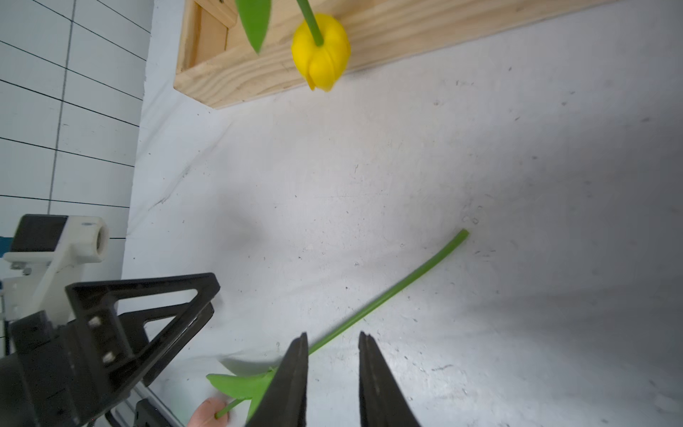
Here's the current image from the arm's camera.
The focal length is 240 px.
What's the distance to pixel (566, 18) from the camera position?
Looks like 133 millimeters.
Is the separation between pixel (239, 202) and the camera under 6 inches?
No.
